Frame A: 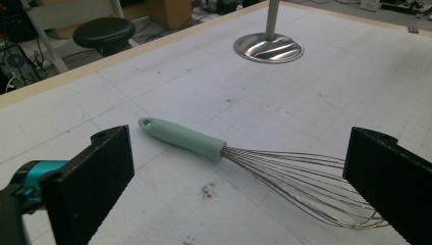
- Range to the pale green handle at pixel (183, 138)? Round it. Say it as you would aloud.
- Twenty-six centimetres.
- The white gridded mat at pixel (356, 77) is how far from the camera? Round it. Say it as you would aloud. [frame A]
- Thirty-nine centimetres.
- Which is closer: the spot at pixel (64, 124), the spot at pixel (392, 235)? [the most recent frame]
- The spot at pixel (392, 235).
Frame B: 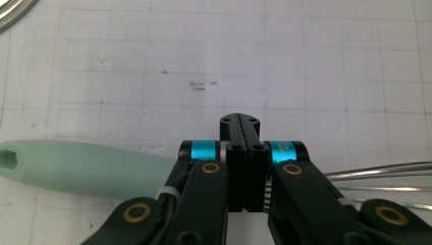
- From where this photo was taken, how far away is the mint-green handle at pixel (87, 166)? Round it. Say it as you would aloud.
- Eleven centimetres.
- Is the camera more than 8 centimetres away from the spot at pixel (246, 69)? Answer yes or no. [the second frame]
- Yes.
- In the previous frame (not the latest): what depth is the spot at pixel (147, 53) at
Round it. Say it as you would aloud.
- Forty-eight centimetres.
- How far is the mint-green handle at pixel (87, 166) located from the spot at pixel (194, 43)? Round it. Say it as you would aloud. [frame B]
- Nine centimetres.
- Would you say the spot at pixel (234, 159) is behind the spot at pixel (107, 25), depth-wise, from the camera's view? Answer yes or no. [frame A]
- No.
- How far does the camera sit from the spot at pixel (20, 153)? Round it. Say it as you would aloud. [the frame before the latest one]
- Twenty-seven centimetres.
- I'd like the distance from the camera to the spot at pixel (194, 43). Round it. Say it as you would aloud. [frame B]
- Thirteen centimetres.
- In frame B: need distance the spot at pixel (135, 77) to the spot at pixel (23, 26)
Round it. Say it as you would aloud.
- Eight centimetres.
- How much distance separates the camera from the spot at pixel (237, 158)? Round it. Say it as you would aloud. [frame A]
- Twenty-five centimetres.
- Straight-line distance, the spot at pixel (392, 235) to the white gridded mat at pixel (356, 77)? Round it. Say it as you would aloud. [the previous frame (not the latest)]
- Twenty-eight centimetres.
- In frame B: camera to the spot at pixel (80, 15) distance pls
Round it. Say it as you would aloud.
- Thirteen centimetres.
